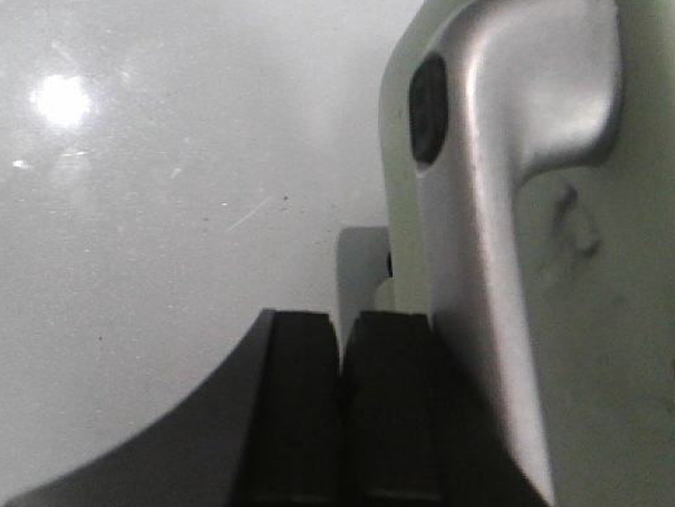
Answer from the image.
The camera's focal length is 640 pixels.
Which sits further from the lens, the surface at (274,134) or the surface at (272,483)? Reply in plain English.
I think the surface at (274,134).
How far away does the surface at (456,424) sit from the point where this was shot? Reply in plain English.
Looks like 86 mm.
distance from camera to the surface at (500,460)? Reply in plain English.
About 79 mm.
